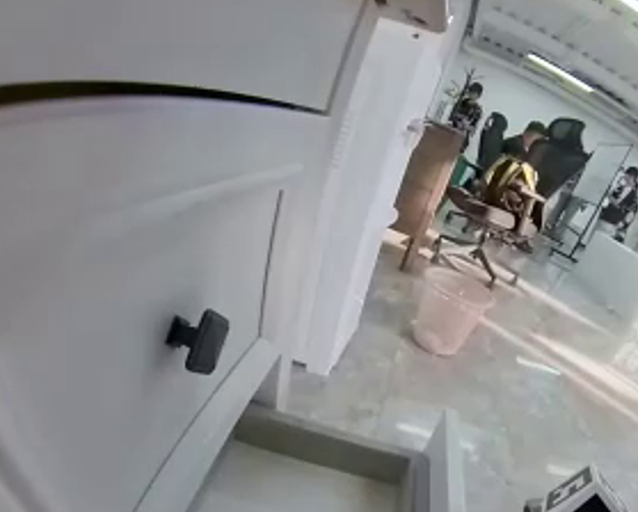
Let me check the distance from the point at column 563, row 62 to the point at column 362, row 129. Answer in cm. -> about 610.1 cm
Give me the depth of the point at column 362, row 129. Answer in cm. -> about 76.5 cm
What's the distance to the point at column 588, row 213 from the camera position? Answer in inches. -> about 151.0 in
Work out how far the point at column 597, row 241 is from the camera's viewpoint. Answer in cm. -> about 335.7 cm
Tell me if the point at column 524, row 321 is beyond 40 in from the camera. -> yes
